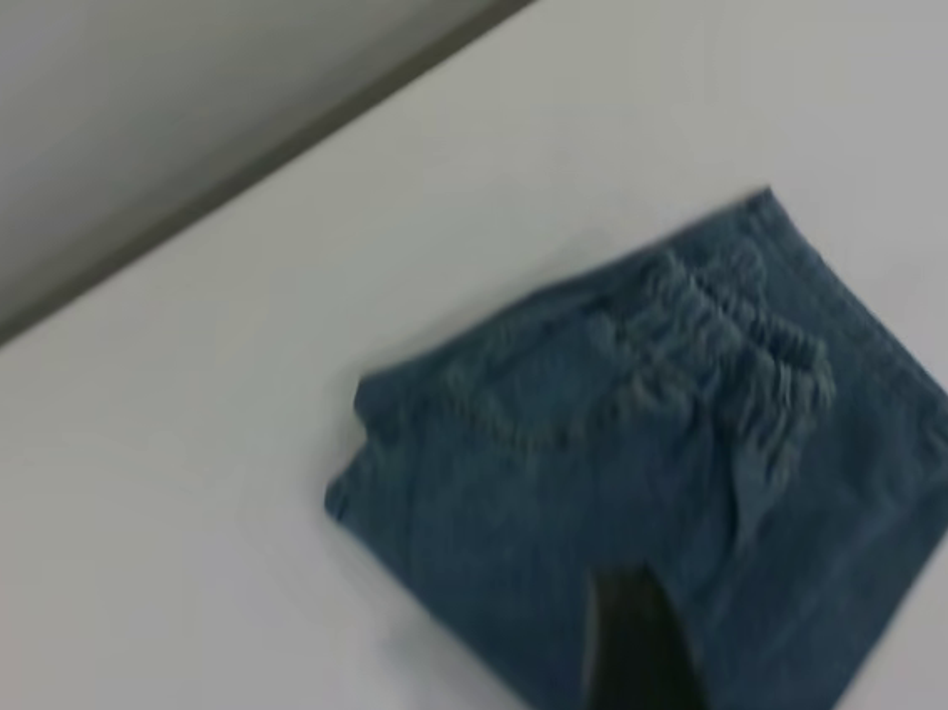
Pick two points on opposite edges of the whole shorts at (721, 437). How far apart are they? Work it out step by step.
True span ≈ 29.0 cm
Endpoints: (476, 652), (867, 311)
Apparent span = √((867 − 476)² + (652 − 311)²) = 519 px
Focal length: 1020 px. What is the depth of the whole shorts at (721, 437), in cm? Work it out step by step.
Distance from the camera = focal length × true span / apparent span = 1020 × 29.0 / 519 = 57.0 cm
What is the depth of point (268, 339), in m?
0.59
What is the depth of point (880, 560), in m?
0.54
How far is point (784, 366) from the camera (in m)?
0.56
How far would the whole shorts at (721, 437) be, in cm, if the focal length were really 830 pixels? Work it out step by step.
Distance from the camera = focal length × true span / apparent span = 830 × 29.0 / 519 = 46.4 cm
